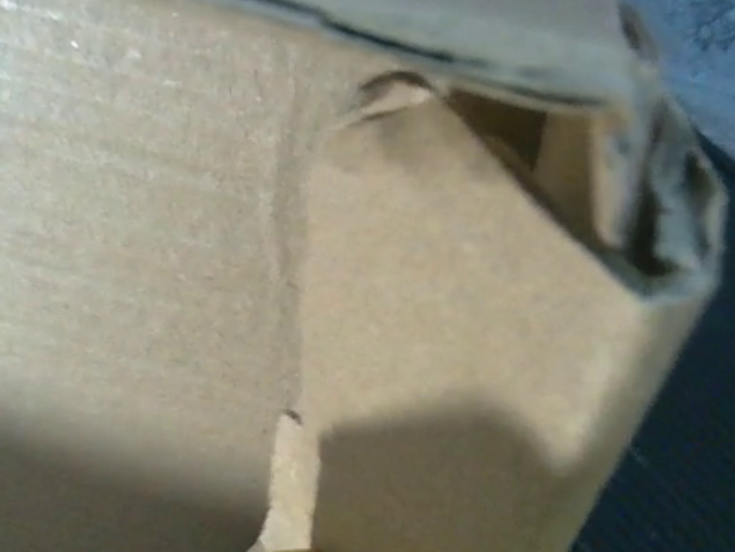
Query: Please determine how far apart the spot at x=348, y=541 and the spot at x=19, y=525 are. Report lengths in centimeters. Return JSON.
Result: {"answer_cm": 9}
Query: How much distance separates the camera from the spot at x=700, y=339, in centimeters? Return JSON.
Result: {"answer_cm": 25}
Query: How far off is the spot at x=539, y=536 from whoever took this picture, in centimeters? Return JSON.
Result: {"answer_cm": 5}
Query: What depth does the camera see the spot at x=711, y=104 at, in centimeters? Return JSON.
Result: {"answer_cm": 43}
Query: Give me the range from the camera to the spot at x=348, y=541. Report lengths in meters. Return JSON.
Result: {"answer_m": 0.08}
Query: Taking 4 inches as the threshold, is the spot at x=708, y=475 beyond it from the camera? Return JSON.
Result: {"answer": true}
